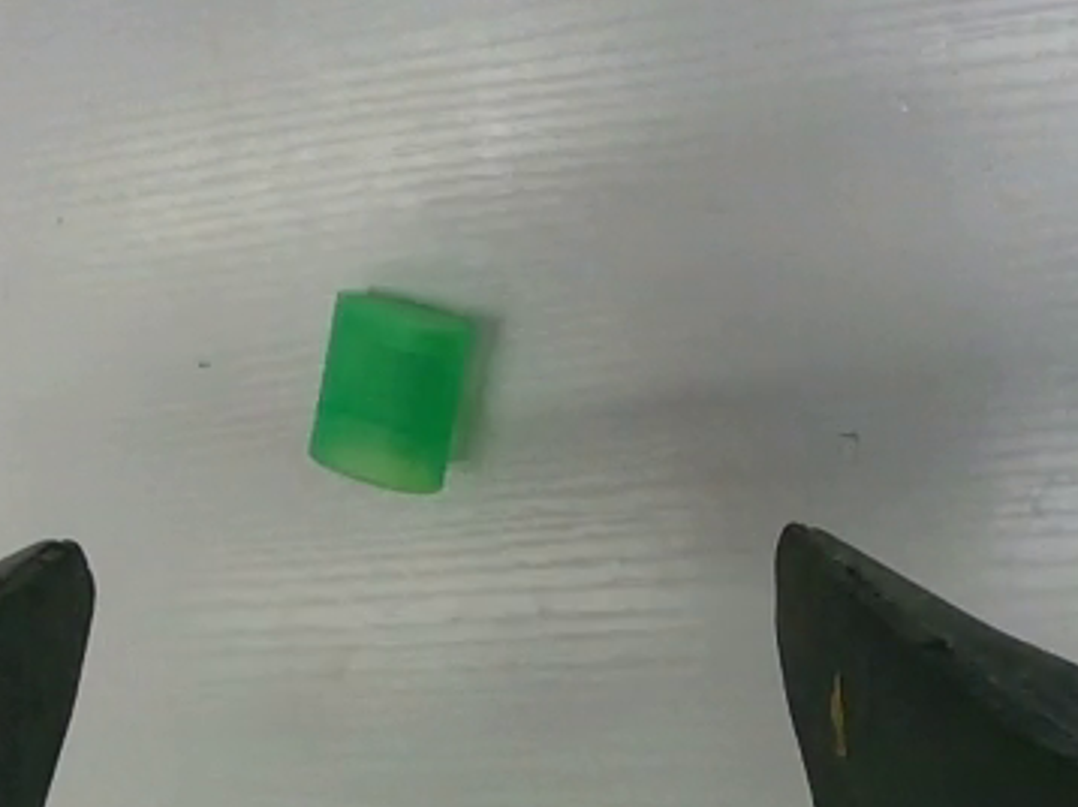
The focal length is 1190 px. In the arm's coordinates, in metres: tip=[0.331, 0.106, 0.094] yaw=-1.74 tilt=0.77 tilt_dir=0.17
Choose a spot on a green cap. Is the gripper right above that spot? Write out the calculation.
Green cap: at (398, 356)
Spot straight below the gripper: (560, 459)
Gap right in the picture ≈ -0.025 m
Gap up in the picture ≈ 0.019 m
Picture right, in the arm's axes = (cos(yaw), sin(yaw)) = (cos(-1.74), sin(-1.74)) = (-0.168, -0.986)
Picture up, in the arm's axes = (-sin(yaw), cos(yaw)) = (0.986, -0.168)
Move = gap right * picture right + gap up * picture up = -0.025 * (-0.168, -0.986) + 0.019 * (0.986, -0.168) = (0.023, 0.021) m
Goal = tip + move = (0.331, 0.106) + (0.023, 0.021) = (0.354, 0.127) m
Length of the move = sqrt(0.023^2 + 0.021^2) = 0.031 m
Lined up (within 0.02 m)? 0.031 >= 0.02, so no
